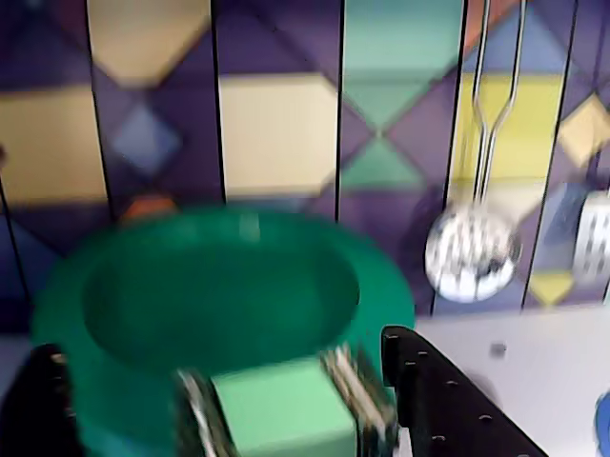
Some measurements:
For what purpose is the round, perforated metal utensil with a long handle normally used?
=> Skimming or straining food from liquid
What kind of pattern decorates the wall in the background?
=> Multicoloured geometric shapes
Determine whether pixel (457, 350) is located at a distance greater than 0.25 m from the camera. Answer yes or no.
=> yes
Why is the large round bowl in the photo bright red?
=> The large round bowl is not red but dark green.
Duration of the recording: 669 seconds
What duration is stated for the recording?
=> The stated duration of the recording is 669 seconds.
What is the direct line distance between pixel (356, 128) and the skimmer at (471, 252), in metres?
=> approximately 0.095 m
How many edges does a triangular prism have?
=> A triangular prism has nine edges.
